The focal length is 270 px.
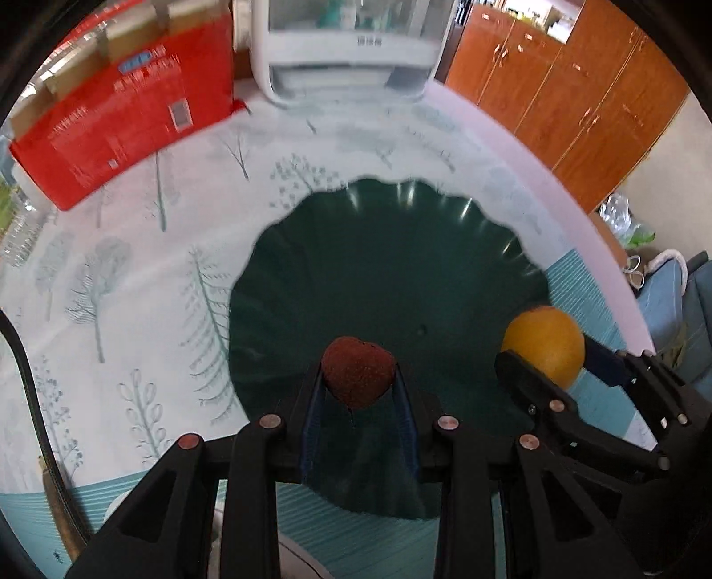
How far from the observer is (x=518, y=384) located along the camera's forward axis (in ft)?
0.352

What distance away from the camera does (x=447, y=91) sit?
0.384m

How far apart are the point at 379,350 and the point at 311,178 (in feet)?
0.606

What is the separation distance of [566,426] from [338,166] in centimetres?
26.5

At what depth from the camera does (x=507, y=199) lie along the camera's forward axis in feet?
0.865

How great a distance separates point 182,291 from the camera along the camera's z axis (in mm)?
174

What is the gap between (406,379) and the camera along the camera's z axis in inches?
3.99

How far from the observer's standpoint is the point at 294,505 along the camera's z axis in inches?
5.13

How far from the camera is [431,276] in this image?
194mm

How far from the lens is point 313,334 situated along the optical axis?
165 mm

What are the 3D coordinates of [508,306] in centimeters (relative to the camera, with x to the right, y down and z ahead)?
(12.1, 0.3, 19.0)

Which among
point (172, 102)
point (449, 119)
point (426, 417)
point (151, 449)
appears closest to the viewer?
point (426, 417)

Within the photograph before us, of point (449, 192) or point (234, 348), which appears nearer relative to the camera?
point (234, 348)

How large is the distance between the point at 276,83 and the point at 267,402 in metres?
0.347

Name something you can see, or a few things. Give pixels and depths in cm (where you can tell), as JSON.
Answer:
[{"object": "dark green scalloped plate", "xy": [400, 249], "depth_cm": 19.9}, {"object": "red carton box", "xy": [119, 129]}, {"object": "white appliance", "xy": [346, 45]}, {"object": "dark red strawberry-like fruit", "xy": [359, 372], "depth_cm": 10.5}]

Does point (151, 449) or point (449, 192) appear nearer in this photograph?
point (151, 449)

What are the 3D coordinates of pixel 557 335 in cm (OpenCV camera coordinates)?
(10.3, 1.7, 11.0)

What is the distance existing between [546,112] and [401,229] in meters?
1.683
